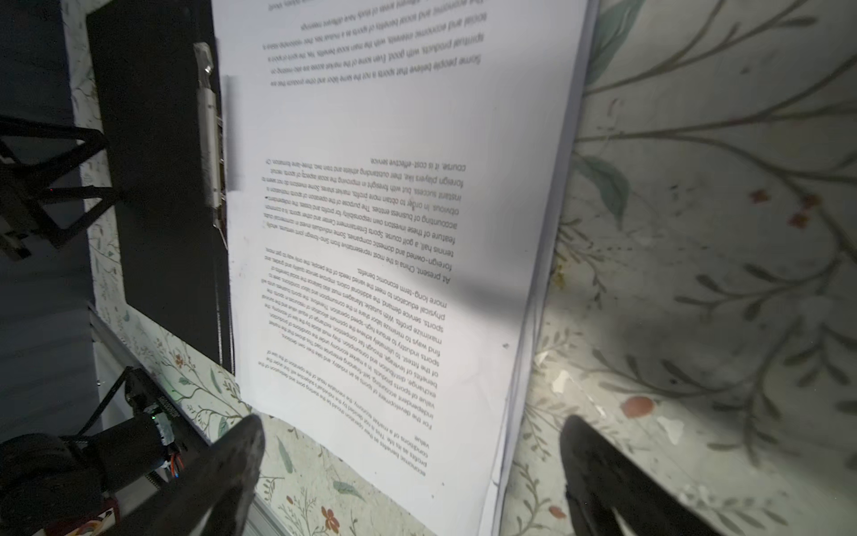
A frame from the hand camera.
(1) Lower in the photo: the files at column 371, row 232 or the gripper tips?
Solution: The gripper tips.
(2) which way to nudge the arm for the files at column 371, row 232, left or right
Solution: Left.
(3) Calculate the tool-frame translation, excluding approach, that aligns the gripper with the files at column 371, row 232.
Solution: Left: 2.1 centimeters, up: 2.8 centimeters.
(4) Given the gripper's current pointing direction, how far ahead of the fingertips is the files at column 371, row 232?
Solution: Roughly 8.9 centimeters.
